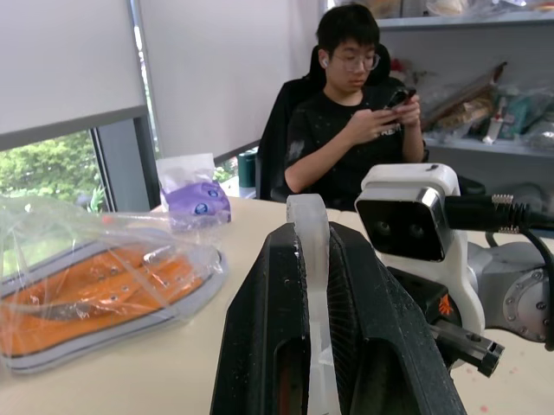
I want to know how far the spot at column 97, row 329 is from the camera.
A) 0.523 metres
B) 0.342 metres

B

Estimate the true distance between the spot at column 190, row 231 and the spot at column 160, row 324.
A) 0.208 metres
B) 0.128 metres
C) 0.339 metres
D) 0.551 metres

B

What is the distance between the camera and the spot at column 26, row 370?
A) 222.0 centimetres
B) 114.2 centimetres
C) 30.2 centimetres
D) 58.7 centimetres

C

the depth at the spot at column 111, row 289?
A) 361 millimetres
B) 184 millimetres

A

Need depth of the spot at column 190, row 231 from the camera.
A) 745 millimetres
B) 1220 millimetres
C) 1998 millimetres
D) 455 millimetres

D

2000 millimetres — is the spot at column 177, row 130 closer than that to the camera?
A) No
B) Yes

B

